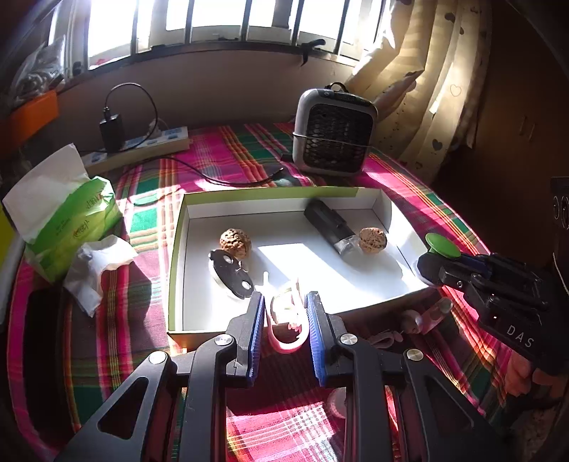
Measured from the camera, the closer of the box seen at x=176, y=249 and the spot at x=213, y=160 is the box seen at x=176, y=249.
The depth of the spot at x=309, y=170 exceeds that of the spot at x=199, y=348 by 9.7 inches.
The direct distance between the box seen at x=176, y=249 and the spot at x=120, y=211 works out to 5.3 inches.
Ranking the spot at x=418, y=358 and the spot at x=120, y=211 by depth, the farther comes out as the spot at x=120, y=211.
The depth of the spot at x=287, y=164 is 13.4 inches.
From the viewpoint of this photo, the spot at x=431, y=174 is 30.2 inches away.
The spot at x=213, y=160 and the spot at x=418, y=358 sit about 14.2 inches from each other.
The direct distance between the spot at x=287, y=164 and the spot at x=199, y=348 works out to 12.6 inches.
